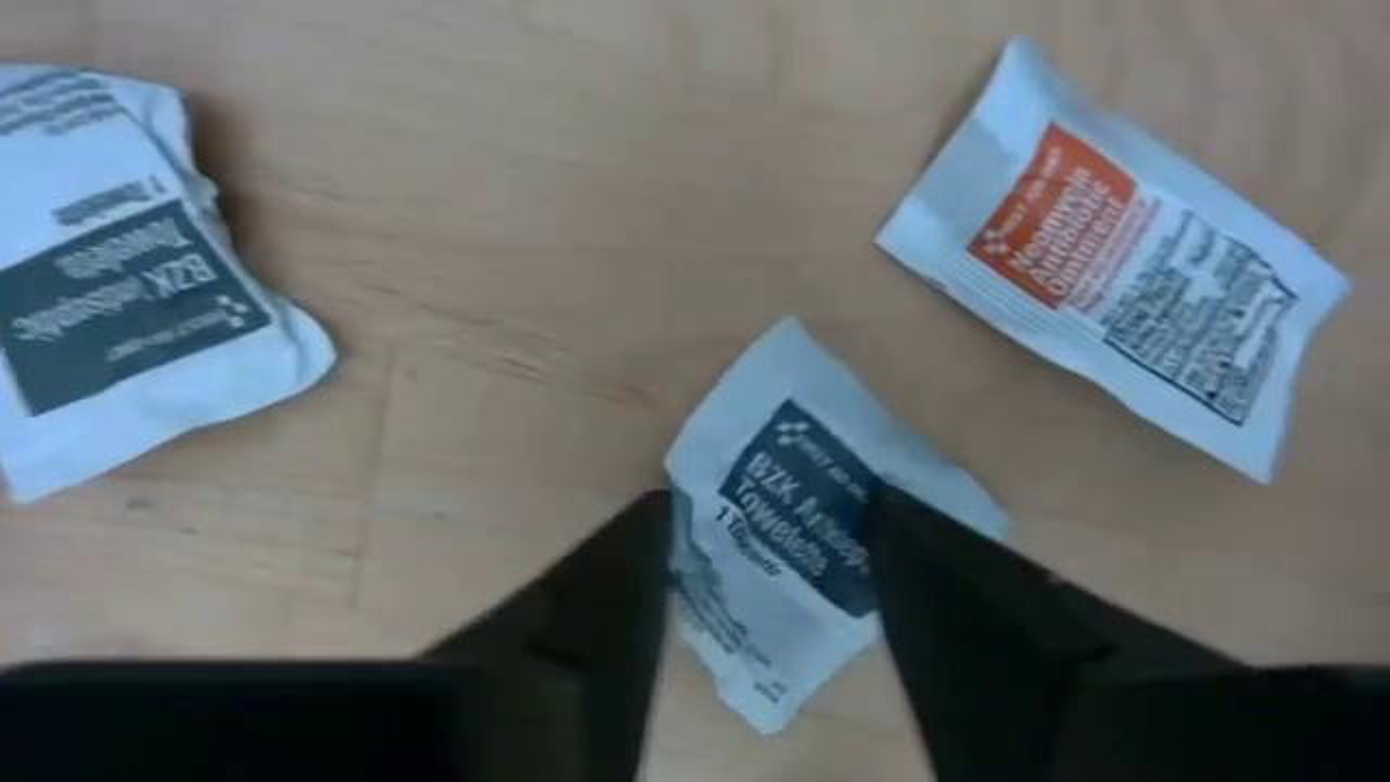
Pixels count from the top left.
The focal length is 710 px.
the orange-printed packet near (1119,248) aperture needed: 3.2 cm
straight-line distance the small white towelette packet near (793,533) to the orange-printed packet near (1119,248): 6.1 cm
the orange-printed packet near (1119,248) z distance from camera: 9.7 cm
